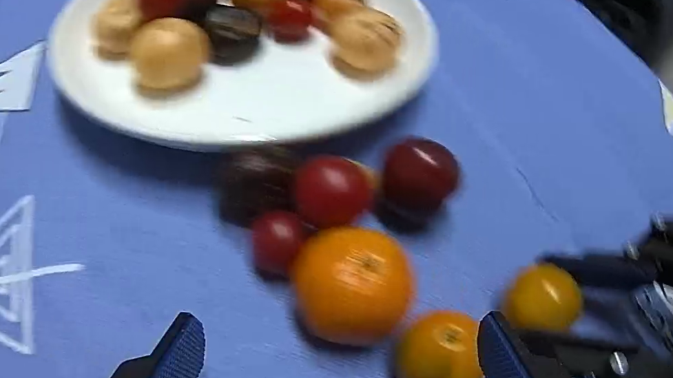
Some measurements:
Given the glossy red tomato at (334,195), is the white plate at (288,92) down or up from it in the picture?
up

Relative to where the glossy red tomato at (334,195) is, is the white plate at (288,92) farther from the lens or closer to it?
farther

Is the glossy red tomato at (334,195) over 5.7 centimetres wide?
no

